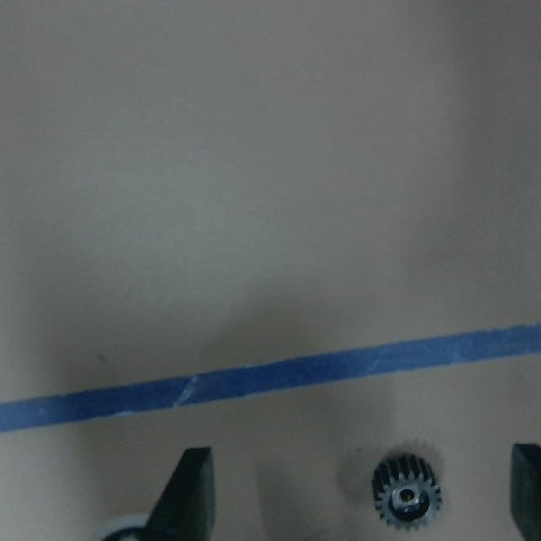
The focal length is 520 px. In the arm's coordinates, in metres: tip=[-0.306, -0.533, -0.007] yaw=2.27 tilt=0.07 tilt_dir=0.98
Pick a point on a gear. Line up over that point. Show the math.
Gear: pixel (407, 490)
Going straight down, the gripper lands at: (355, 438)
Error right in the picture ≈ 0.017 m
Error up in the picture ≈ -0.017 m
Picture right, in the arm's axes = (cos(yaw), sin(yaw)) = (cos(2.27), sin(2.27)) = (-0.644, 0.765)
Picture up, in the arm's axes = (-sin(yaw), cos(yaw)) = (-0.765, -0.644)
Move = error right × picture right + error up × picture up = 0.017 × (-0.644, 0.765) + (-0.017) × (-0.765, -0.644) = (0.002, 0.024) m
New position = tip + move = (-0.306, -0.533) + (0.002, 0.024) = (-0.304, -0.509) m
Length of the move = √(0.002² + 0.024²) = 0.024 m
Lined up to begin with (within 0.02 m)? 0.024 ≥ 0.02, so no
